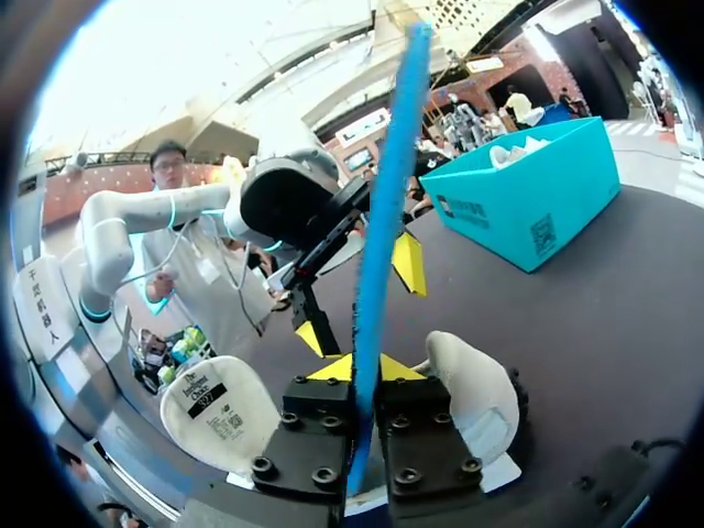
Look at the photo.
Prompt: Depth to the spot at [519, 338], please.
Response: 0.190 metres

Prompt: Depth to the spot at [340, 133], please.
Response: 6.275 metres

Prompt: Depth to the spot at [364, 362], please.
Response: 0.070 metres

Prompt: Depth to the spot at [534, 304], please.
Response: 0.210 metres

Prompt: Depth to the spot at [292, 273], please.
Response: 0.222 metres

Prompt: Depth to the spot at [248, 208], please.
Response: 0.169 metres

